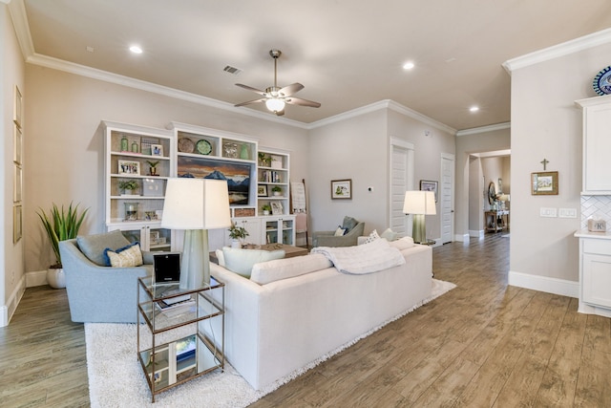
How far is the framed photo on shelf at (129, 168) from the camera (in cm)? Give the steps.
Endpoints: (117, 166), (140, 168)
Physical size ≈ 36.5 cm
Size in the image = √((140 - 117)² + (168 - 166)²) = 23 px
Focal length ≈ 280 px
Depth = focal length × physical size / size in the image = 280 × 36.5 / 23 = 444.3 cm
